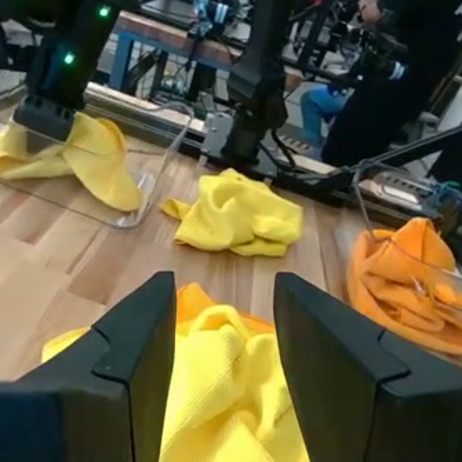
Input: With the wrist camera held in place, toward which side should the orange microfiber towel at x=404, y=295 be moved to centre it horizontally in the image? Format: JSON
Output: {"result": "left"}
Input: Based on this photo, does the end effector appear left of the yellow towel at x=239, y=219? Format: JSON
Output: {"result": true}
Input: With the yellow towel at x=239, y=219 as the reference, is the orange microfiber towel at x=404, y=295 down or up on screen? Format: JSON
Output: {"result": "down"}
